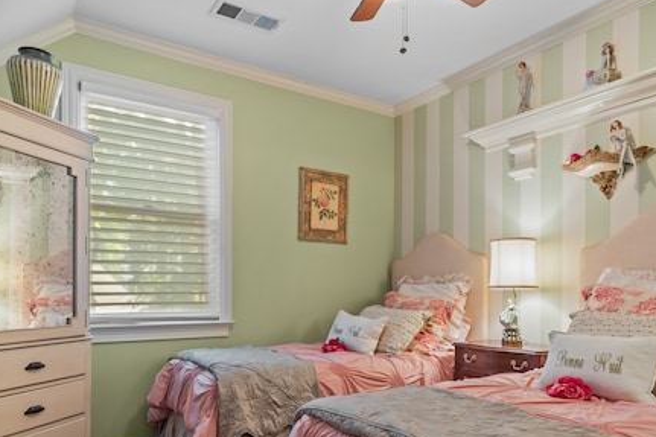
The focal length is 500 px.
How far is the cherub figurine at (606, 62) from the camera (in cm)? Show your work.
Edges: (603, 43), (603, 84)
Real size: about 23.4 cm
Size in the image = 84 - 43 = 41 px
Depth = focal length * real size / size in the image = 500 * 23.4 / 41 = 285.4 cm
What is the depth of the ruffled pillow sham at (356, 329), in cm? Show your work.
Edges: (331, 325), (381, 337)
Real size: about 33.1 cm
Size in the image = sqrt((381 - 331)^2 + (337 - 325)^2) = 51 px
Depth = focal length * real size / size in the image = 500 * 33.1 / 51 = 324.5 cm
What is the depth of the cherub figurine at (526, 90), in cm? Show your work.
Edges: (524, 61), (526, 111)
Real size: about 33.1 cm
Size in the image = sqrt((526 - 524)^2 + (111 - 61)^2) = 50 px
Depth = focal length * real size / size in the image = 500 * 33.1 / 50 = 331.0 cm
